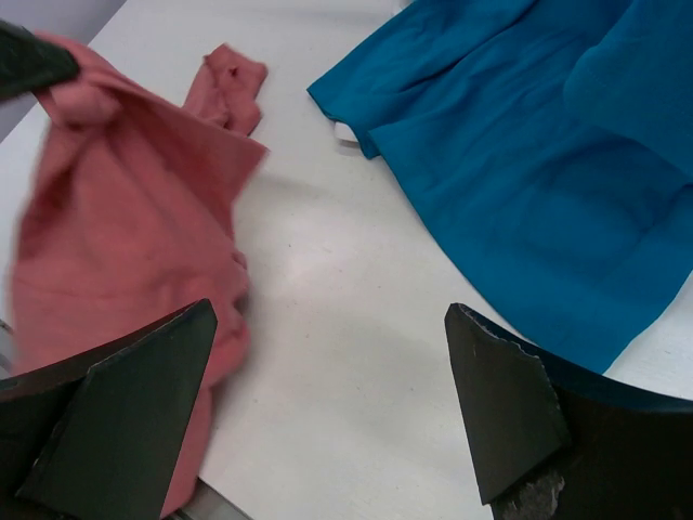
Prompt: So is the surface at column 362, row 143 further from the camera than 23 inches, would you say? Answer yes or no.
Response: No.

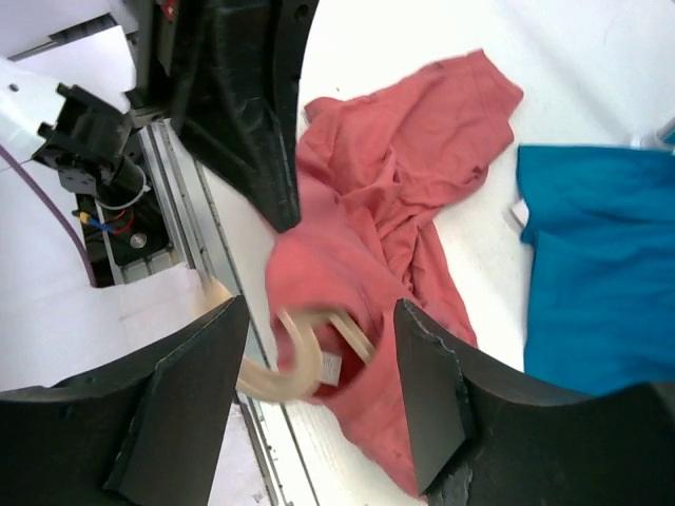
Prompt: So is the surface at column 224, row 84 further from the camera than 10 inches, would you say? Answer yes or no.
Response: No.

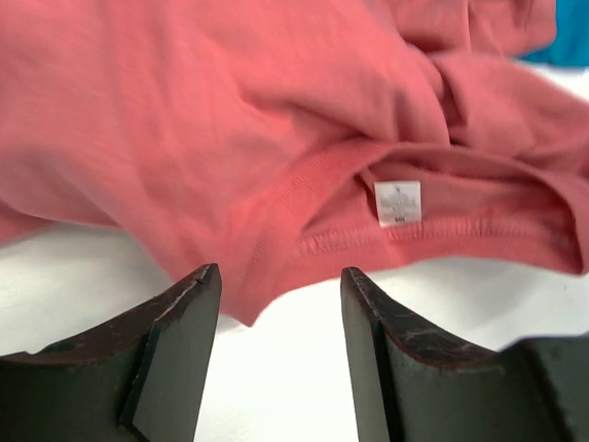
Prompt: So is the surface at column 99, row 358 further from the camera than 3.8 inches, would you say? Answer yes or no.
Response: No.

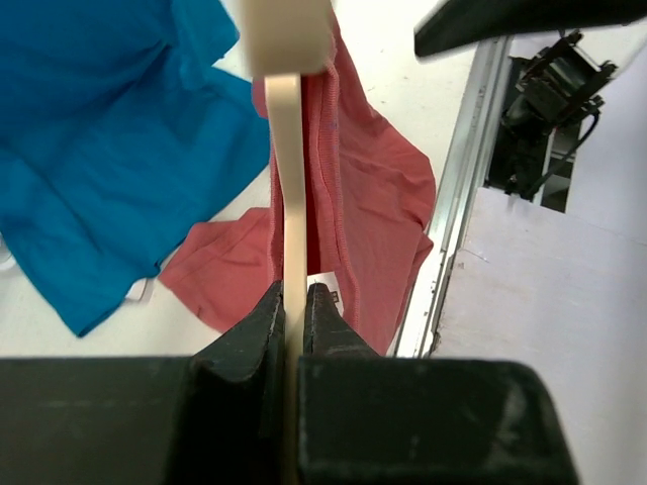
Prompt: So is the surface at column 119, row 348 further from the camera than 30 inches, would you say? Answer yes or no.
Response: No.

